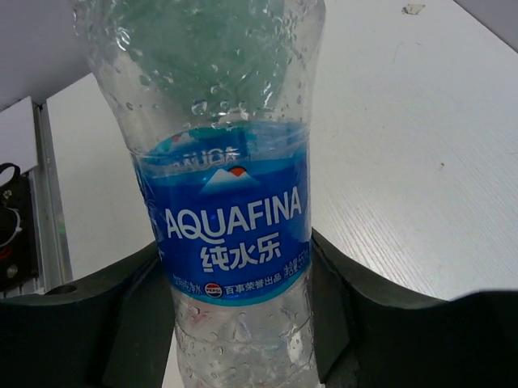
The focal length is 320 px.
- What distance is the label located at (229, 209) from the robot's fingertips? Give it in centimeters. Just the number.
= 6.4
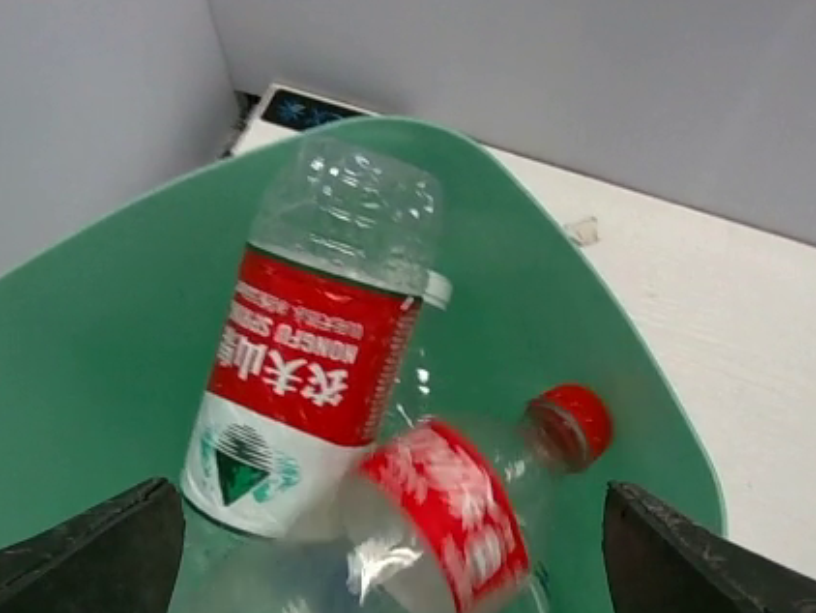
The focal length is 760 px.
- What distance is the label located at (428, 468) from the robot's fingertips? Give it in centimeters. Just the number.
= 9.0
